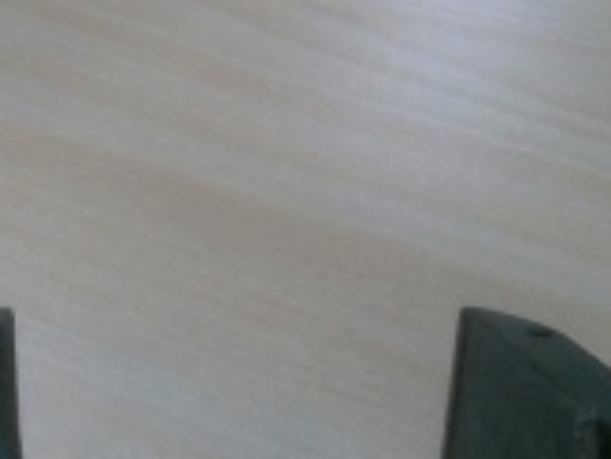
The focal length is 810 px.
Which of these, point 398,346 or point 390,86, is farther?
point 390,86

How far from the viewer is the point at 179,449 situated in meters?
0.142

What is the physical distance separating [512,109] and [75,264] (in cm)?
10.3

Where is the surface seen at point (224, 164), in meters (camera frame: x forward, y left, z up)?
(0.182, 0.019, 0.014)

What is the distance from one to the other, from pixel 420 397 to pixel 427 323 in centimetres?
1.6

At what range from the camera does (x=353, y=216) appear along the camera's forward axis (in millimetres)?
175

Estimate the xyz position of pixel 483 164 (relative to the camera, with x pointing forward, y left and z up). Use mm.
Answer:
(184, -37, 13)

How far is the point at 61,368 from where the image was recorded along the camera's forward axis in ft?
0.492

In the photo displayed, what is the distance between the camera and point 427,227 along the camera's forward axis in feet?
0.570

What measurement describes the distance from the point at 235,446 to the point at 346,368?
0.085ft

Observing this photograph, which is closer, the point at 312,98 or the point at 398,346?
the point at 398,346

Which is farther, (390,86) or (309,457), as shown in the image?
(390,86)

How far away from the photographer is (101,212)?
0.173 meters

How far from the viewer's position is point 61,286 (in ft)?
0.528

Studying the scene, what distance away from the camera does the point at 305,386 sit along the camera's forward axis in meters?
0.151

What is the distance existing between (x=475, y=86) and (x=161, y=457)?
0.370 ft

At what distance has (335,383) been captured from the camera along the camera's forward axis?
152 mm

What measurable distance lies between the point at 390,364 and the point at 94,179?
77 mm

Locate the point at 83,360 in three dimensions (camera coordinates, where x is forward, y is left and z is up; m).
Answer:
(0.151, 0.043, -0.025)

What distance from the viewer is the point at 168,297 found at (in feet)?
0.527
